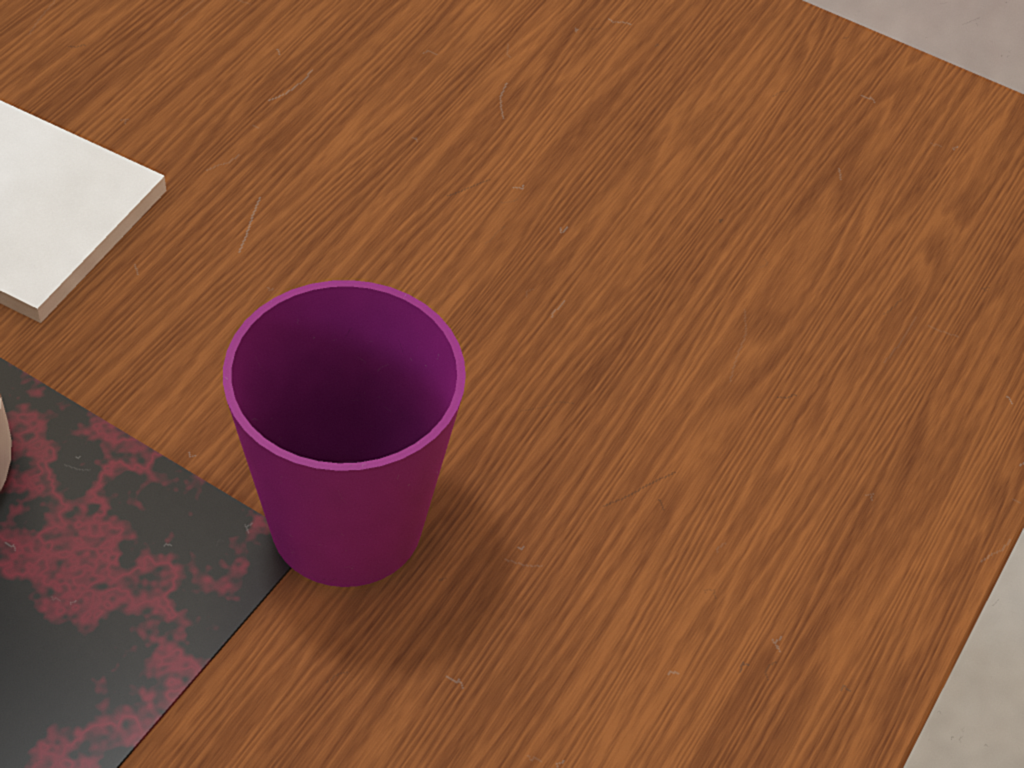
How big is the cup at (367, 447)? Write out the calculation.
True span ≈ 11.5 cm
Edges: (313, 284), (406, 561)
Apparent span = sqrt((406 - 313)^2 + (561 - 284)^2) = 292 px
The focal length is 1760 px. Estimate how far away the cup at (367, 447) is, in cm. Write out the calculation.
Depth = focal length * true span / apparent span = 1760 * 11.5 / 292 = 69.3 cm
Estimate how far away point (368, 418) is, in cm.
69.9
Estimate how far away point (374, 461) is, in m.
0.604
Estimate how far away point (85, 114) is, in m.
0.837
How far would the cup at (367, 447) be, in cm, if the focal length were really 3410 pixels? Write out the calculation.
Depth = focal length * true span / apparent span = 3410 * 11.5 / 292 = 134.3 cm
